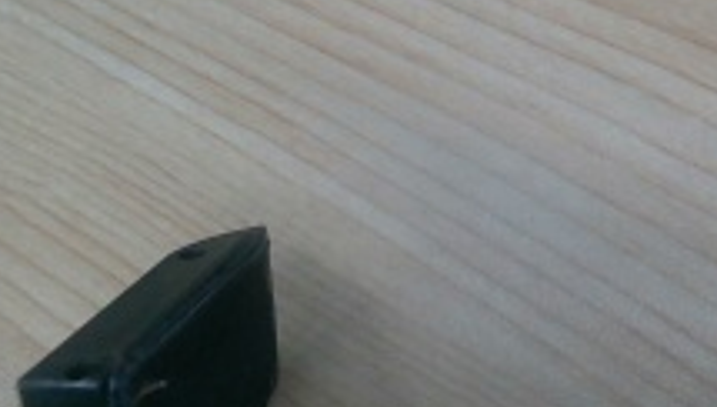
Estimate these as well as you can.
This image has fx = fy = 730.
Q: Tell me the distance from the viewpoint to pixel (308, 81).
a: 15.8 centimetres
b: 29.6 centimetres
c: 55.7 centimetres
A: a
Q: What's the additional depth of pixel (285, 108) compared with pixel (308, 321)?
a: 0.6 centimetres
b: 2.3 centimetres
c: 1.2 centimetres
d: 0.3 centimetres
A: b
Q: Please report the distance between the lens and pixel (481, 201).
a: 13.6 centimetres
b: 26.2 centimetres
A: a
Q: Tell me the distance from the viewpoint to pixel (425, 188).
a: 21.5 centimetres
b: 32.9 centimetres
c: 14.0 centimetres
d: 9.2 centimetres
A: c
Q: What's the z-distance of pixel (425, 41) from the camera?
a: 15.5 centimetres
b: 51.7 centimetres
c: 28.3 centimetres
d: 8.5 centimetres
A: a
